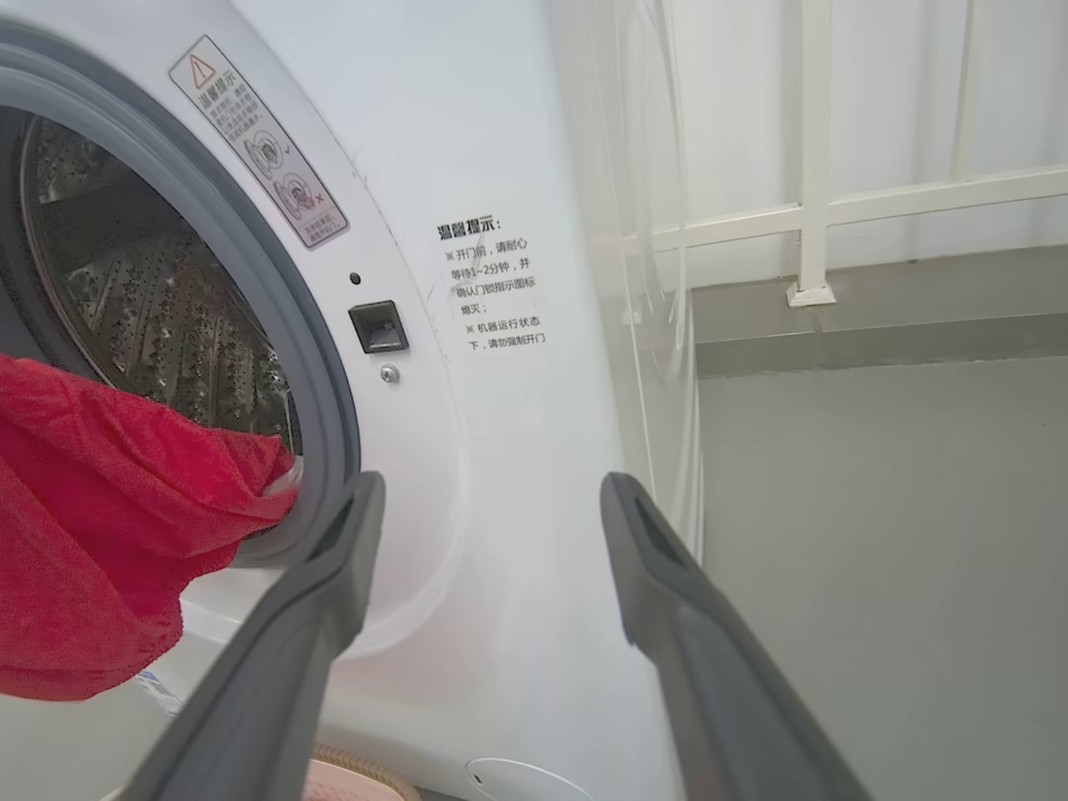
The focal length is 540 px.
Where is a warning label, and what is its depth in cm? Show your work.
Location: (260, 146)
Opposite edges: (187, 52), (333, 236)
Size in pixels = √((333 - 187)² + (236 - 52)²) = 235 px
True size ≈ 8.4 cm
Depth = focal length · true size / size in pixels = 540 · 8.4 / 235 = 19.3 cm
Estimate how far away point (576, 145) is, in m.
0.16
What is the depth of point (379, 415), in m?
0.26
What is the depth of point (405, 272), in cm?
21.4
